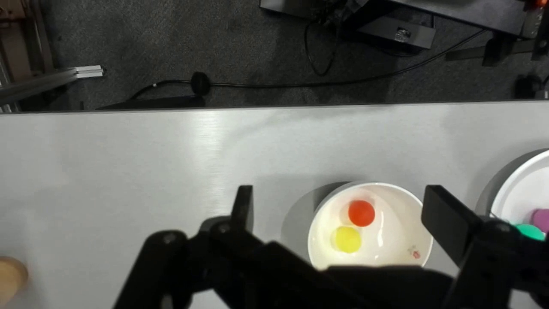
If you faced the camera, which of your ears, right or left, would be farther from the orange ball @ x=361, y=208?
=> right
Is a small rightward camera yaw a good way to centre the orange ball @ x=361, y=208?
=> yes
